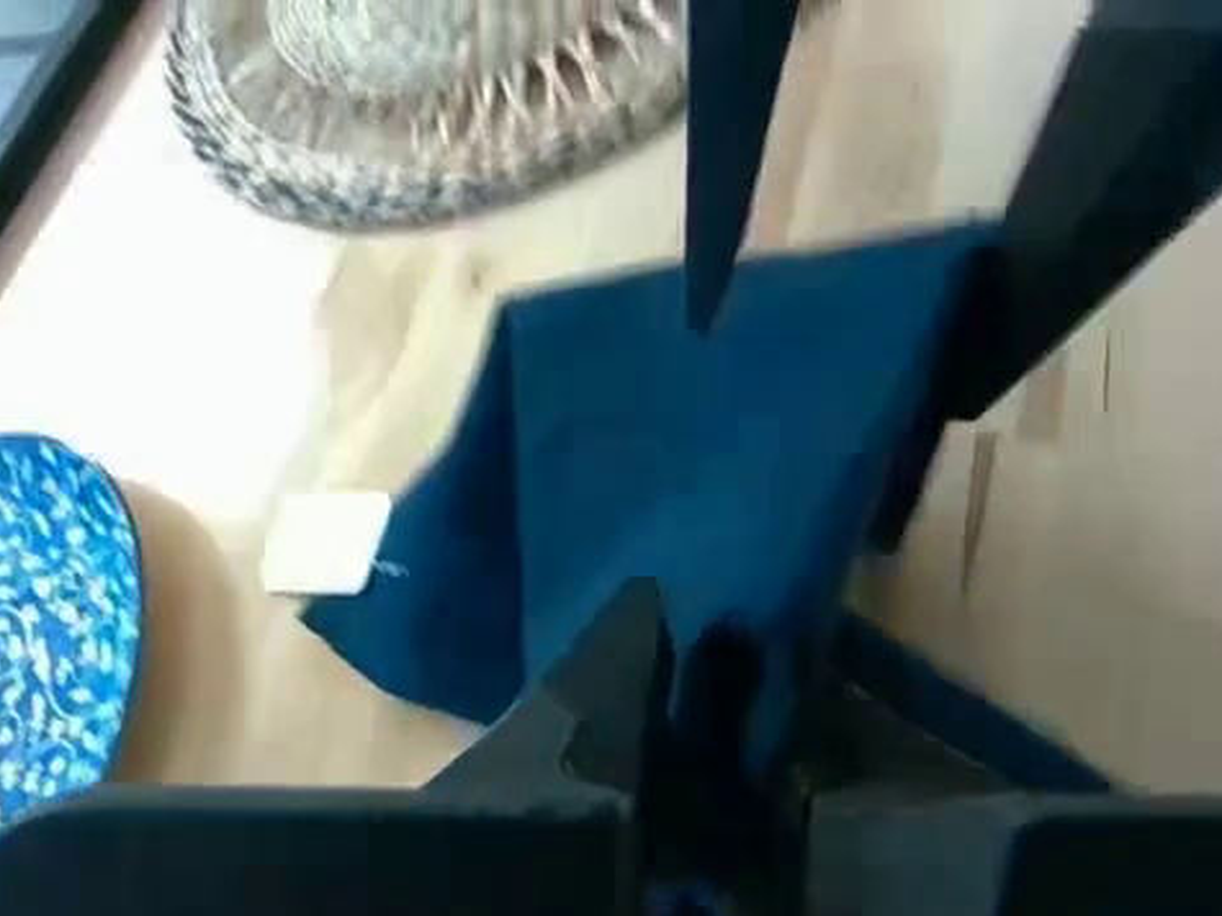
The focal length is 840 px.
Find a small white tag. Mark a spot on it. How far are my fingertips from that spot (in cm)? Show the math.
Where the fingertips would meet: at (656, 617), depth: about 11.0 cm
Small white tag: at (325, 536), depth: about 29.2 cm
Forward = object depth - fingertip depth = 29.2 - 11.0 = 18.2 cm
Right of the fingertips: about -9.9 cm
Down from the fingertips: about 0.4 cm
Distance = sqrt(forward^2 + right^2 + down^2) = sqrt(18.2^2 + (-9.9)^2 + 0.4^2) = 20.7 cm
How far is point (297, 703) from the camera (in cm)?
26.8
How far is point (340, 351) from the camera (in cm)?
32.6
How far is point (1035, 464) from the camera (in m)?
0.228
